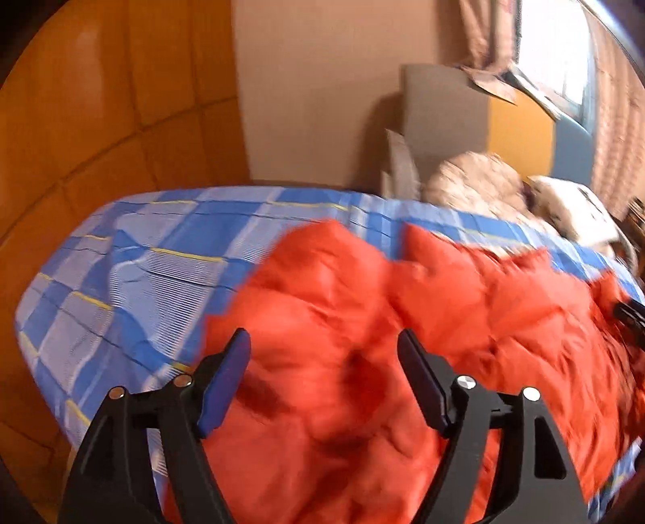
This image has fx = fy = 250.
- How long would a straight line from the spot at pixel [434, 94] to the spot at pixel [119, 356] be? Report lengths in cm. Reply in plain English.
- About 114.2 centimetres.
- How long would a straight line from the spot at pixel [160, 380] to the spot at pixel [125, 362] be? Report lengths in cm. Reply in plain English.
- About 5.2 centimetres.
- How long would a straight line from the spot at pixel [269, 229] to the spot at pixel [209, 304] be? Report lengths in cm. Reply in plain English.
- About 14.5 centimetres.
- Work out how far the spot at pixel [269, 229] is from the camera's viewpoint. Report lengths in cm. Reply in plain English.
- Around 35.4 centimetres.
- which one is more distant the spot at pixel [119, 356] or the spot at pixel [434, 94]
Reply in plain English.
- The farther one is the spot at pixel [434, 94].
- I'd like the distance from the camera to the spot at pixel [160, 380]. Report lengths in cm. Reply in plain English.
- Maybe 16.9 centimetres.
